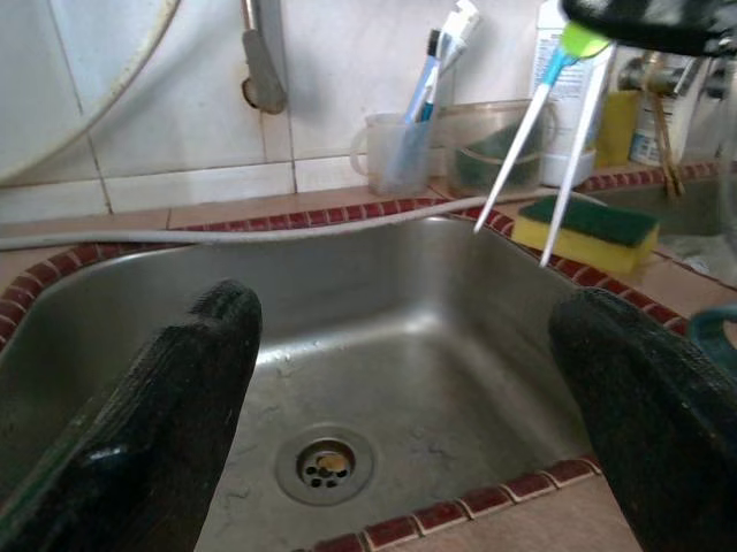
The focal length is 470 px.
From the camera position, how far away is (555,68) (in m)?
0.24

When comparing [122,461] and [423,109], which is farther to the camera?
[423,109]

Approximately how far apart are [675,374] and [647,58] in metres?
0.66

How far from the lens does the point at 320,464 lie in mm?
400

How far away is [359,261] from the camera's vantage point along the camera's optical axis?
48.2 centimetres

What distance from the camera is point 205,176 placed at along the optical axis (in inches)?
19.21

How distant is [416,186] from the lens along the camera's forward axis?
0.51 meters

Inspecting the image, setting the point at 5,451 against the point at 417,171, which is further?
the point at 417,171

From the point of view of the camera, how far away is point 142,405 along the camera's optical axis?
59 millimetres

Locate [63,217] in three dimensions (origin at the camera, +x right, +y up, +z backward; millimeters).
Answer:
(-304, 54, -456)

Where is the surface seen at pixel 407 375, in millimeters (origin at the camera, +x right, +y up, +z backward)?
(39, -109, -487)

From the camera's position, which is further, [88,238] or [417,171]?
[417,171]

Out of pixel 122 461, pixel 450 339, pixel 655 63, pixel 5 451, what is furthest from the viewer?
pixel 655 63

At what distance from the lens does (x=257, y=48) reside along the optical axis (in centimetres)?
38.7

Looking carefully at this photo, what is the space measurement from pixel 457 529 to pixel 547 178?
45.2 cm

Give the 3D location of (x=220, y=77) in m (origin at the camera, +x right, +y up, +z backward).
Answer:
(-0.147, 0.192, -0.453)

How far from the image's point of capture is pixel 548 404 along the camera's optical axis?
0.40 m

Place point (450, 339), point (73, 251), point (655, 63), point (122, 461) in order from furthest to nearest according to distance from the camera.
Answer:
point (655, 63) → point (450, 339) → point (73, 251) → point (122, 461)

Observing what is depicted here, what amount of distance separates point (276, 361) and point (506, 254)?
25.8 cm

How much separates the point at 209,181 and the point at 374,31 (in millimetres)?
236

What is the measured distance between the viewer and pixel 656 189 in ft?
1.95

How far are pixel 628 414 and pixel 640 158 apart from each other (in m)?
0.67

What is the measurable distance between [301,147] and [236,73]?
98 mm
